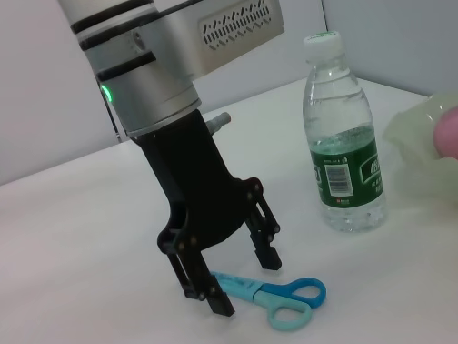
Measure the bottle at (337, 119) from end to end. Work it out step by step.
True size: about 17.8 cm
Edge pixels: (319, 34), (361, 230)
Apparent size = sqrt((361 - 319)^2 + (230 - 34)^2) = 200 px
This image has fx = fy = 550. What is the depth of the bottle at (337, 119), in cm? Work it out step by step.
Distance from the camera = focal length * true size / apparent size = 550 * 17.8 / 200 = 49.0 cm
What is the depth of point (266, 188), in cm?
62.4
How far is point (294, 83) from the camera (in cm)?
99.9
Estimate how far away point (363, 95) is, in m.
0.47
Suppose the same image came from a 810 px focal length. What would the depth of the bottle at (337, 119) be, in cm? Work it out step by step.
Distance from the camera = focal length * true size / apparent size = 810 * 17.8 / 200 = 72.1 cm
